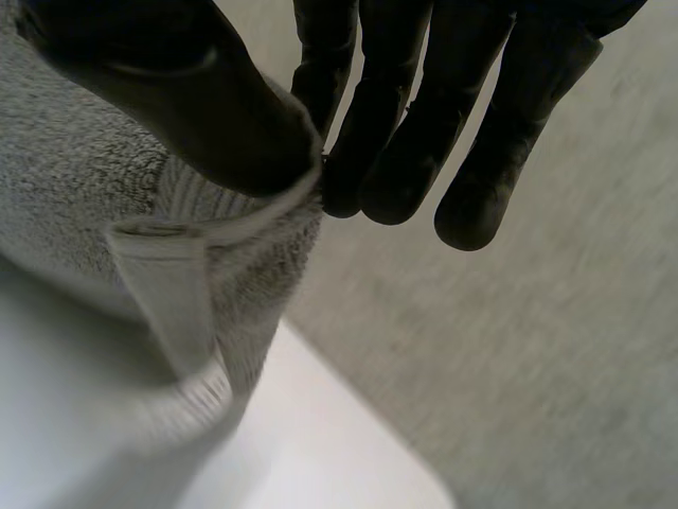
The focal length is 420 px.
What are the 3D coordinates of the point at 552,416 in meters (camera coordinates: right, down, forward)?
(0.329, 0.250, 0.627)

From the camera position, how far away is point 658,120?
56.4 centimetres

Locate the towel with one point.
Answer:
(74, 191)

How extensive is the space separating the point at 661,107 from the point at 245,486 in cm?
69.3

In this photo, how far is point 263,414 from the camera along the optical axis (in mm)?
486

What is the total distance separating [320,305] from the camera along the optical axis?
704 mm

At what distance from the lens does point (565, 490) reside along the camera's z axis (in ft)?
2.066

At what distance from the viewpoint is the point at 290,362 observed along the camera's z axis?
2.078ft

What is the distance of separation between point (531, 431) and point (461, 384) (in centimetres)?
12.3

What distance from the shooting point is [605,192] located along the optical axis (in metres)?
0.587

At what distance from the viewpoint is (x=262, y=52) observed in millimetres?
695

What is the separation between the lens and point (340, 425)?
0.586m

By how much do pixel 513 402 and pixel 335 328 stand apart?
300 millimetres

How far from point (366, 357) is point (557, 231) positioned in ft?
1.158

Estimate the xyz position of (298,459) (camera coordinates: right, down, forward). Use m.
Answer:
(-0.041, 0.233, 0.464)
